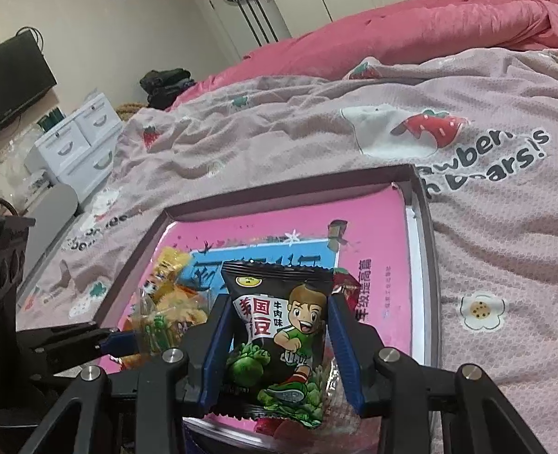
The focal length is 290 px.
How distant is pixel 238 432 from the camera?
13.6 cm

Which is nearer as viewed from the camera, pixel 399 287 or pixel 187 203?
pixel 399 287

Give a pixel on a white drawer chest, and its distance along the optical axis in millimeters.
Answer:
(78, 140), 1176 millimeters

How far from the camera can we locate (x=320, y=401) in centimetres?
9.8

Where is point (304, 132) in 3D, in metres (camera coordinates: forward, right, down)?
(0.382, 0.036, -0.132)

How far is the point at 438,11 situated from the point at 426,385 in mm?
766

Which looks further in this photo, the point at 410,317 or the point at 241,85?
the point at 241,85

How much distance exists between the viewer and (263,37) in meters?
2.73

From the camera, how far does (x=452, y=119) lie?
23.7cm

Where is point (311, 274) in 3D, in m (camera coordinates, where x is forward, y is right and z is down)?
(0.128, 0.015, 0.022)

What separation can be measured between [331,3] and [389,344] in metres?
2.59

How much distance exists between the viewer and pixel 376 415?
0.06 m

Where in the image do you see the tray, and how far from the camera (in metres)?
[424, 274], 0.171 metres

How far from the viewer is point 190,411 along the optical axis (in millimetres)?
64

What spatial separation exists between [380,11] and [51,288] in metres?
1.41

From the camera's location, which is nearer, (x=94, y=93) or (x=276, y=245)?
(x=276, y=245)

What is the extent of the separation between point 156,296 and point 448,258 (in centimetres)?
24.0

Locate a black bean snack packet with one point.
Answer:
(281, 339)

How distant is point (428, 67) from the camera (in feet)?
1.17

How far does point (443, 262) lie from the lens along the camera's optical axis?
177 millimetres
